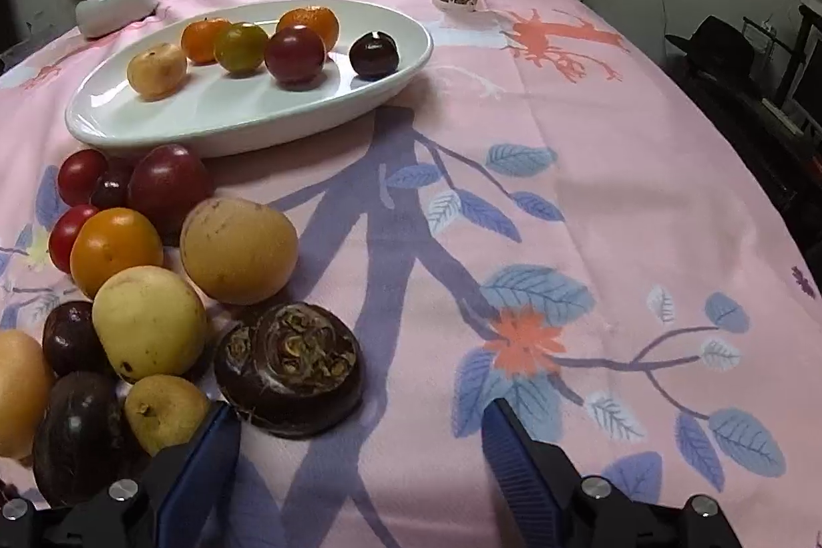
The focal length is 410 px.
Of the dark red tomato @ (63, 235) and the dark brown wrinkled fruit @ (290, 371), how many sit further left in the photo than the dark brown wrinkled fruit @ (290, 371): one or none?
one

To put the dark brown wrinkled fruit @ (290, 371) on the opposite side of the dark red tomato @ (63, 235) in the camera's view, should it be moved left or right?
left

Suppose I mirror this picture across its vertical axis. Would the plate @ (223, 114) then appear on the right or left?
right

